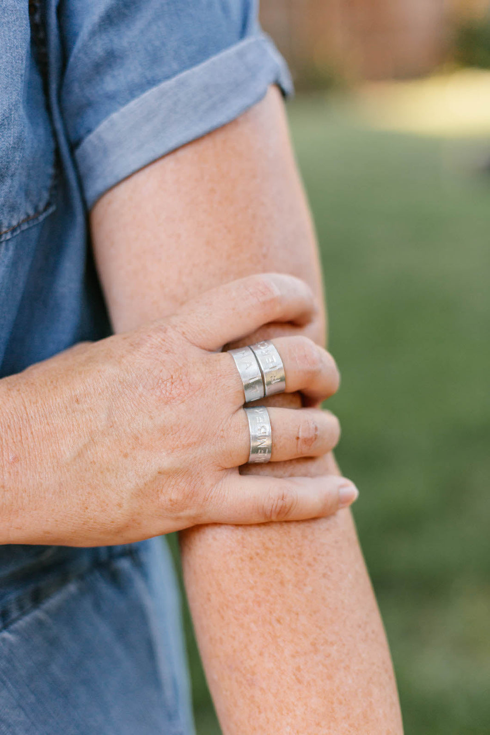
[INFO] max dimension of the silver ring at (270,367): 2.1 cm
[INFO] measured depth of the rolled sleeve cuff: 38.5 cm
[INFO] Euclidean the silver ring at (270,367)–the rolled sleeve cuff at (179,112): 10.4 cm
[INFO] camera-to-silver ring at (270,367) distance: 38.5 cm
